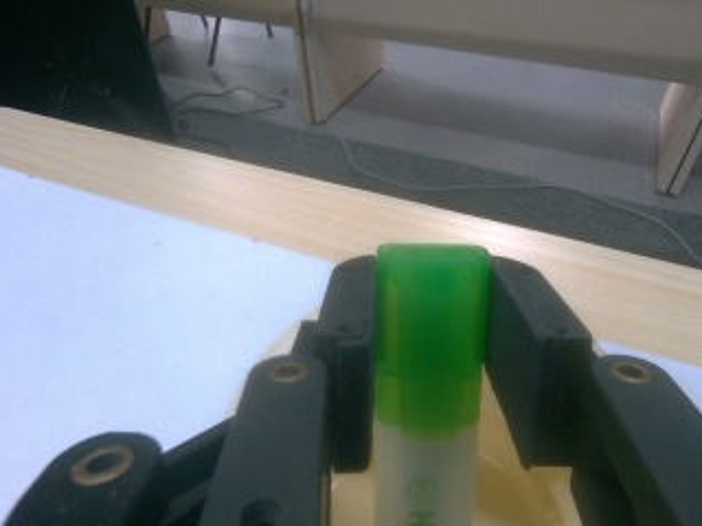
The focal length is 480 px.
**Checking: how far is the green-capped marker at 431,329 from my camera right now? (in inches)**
around 3.6 in

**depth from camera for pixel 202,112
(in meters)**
around 1.794 m

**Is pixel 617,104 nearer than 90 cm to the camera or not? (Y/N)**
N

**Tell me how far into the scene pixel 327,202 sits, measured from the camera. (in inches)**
around 13.9 in

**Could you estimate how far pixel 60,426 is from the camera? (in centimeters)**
around 22.2 cm

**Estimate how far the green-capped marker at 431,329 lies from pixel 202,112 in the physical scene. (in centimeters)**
around 187.9 cm

